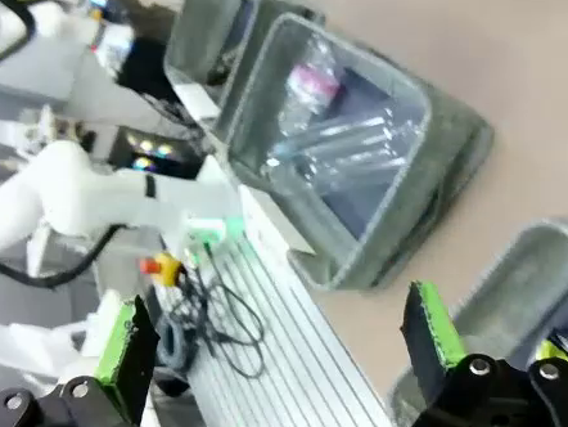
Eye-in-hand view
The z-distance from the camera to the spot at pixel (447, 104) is 36.6 cm.
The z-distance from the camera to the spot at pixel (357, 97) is 52.4 cm.
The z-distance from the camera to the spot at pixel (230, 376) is 82.5 cm.
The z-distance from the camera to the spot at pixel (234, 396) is 81.3 cm.
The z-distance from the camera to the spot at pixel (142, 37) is 138.9 cm.
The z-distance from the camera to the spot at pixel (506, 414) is 9.0 cm.
